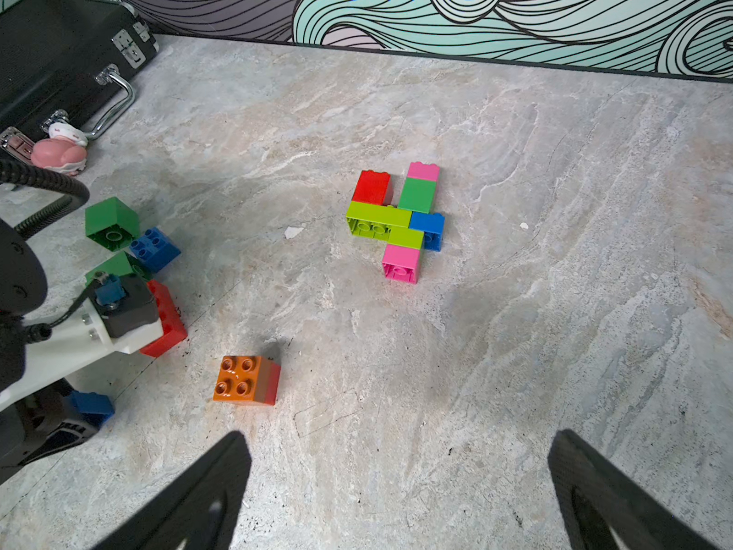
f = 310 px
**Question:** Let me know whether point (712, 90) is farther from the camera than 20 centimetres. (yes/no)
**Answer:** yes

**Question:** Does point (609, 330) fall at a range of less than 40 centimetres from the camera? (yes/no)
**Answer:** yes

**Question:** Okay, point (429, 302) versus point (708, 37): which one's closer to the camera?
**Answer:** point (429, 302)

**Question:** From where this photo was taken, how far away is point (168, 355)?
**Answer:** around 30.4 centimetres

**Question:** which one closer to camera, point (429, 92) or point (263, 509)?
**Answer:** point (263, 509)

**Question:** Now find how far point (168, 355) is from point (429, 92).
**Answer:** around 42.7 centimetres

